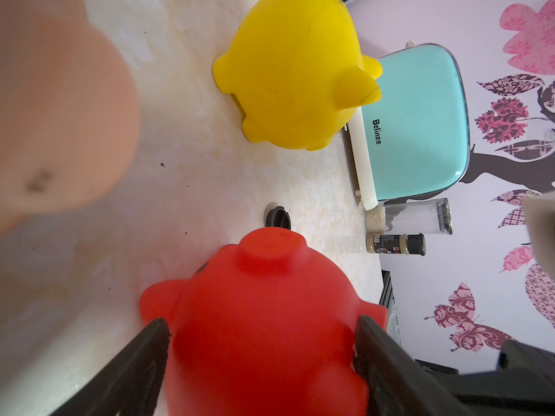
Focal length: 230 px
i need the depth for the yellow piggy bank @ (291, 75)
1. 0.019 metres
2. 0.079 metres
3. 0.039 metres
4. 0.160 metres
4. 0.160 metres

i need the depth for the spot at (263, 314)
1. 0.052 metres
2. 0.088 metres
2. 0.088 metres

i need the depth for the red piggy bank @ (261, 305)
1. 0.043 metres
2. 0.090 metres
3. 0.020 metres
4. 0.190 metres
2. 0.090 metres

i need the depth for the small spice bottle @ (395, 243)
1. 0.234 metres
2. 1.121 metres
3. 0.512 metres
3. 0.512 metres

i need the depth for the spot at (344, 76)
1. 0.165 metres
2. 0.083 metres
1. 0.165 metres

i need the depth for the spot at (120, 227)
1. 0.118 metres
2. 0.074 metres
1. 0.118 metres

